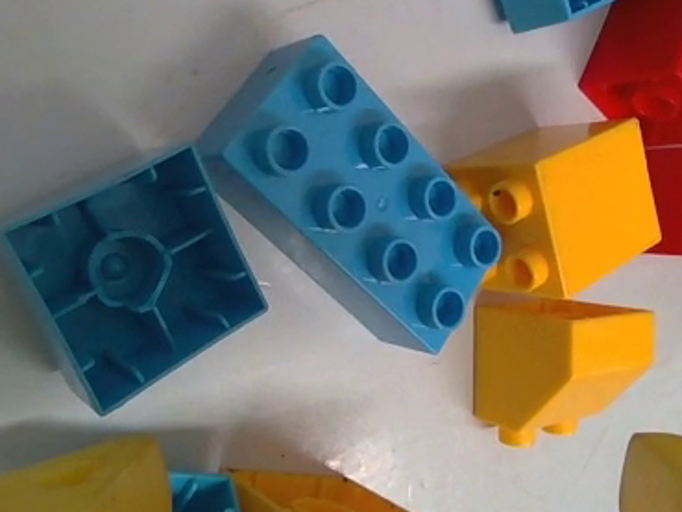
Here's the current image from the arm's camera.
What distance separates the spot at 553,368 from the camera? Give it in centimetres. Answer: roughly 16.4 centimetres
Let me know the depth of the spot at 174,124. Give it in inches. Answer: roughly 5.5 inches
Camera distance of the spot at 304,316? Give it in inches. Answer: roughly 6.2 inches
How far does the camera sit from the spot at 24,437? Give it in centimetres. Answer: roughly 12.9 centimetres
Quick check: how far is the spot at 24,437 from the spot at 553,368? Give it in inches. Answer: roughly 4.2 inches
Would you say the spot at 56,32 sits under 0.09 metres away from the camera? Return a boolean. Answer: false
